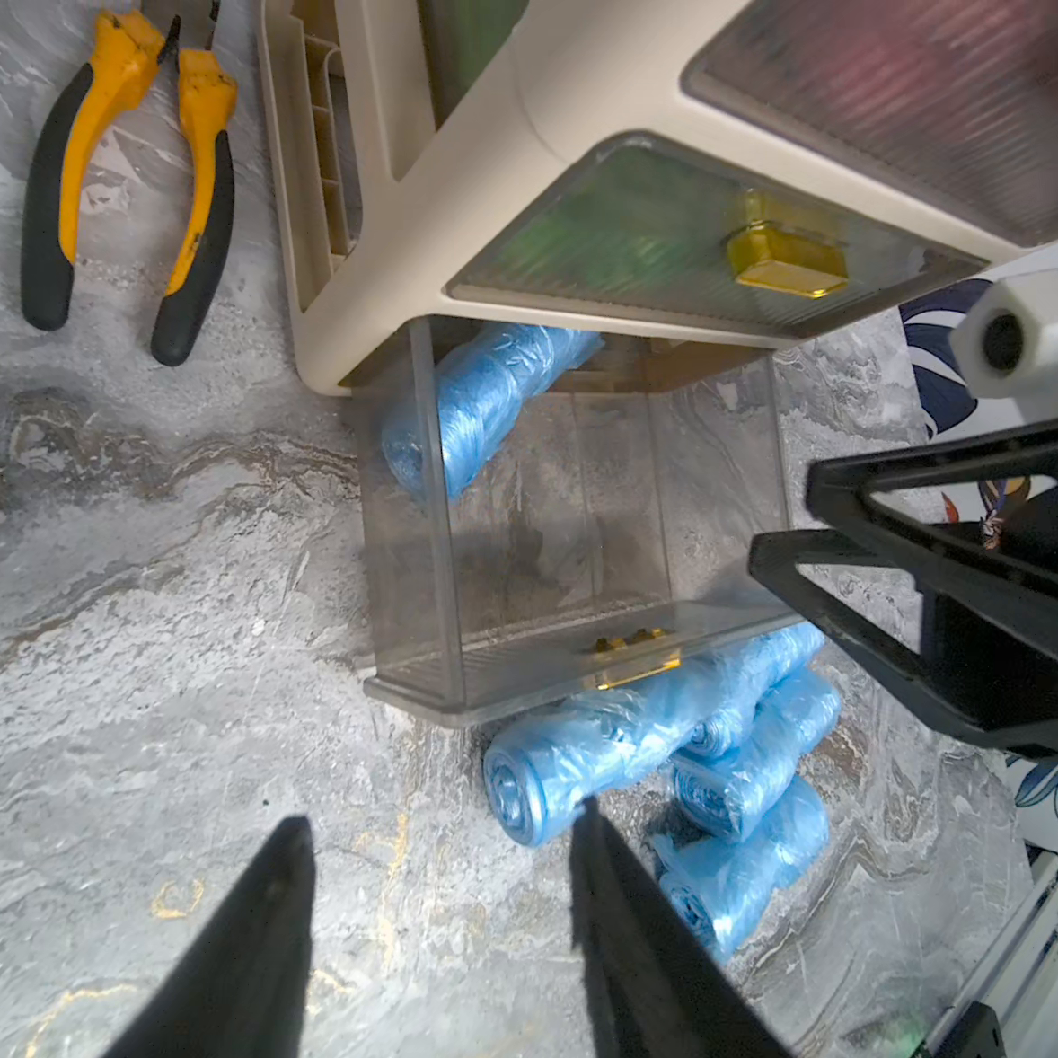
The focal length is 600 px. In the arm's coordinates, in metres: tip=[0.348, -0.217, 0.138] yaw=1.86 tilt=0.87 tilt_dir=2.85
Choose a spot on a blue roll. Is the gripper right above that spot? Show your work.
Blue roll: pixel (512, 361)
Spot straight below the gripper: (243, 754)
Gap right in the picture ≈ 0.072 m
Gap up in the picture ≈ 0.127 m
Picture right, in the arm's axes = (cos(yaw), sin(yaw)) = (cos(1.86), sin(1.86)) = (-0.285, 0.958)
Picture up, in the arm's axes = (-sin(yaw), cos(yaw)) = (-0.958, -0.285)
Move = gap right × picture right + gap up × picture up = 0.072 × (-0.285, 0.958) + 0.127 × (-0.958, -0.285) = (-0.142, 0.033) m
New position = tip + move = (0.348, -0.217) + (-0.142, 0.033) = (0.206, -0.184) m
Length of the move = √((-0.142)² + 0.033²) = 0.146 m
Lined up (within 0.02 m)? 0.146 ≥ 0.02, so no
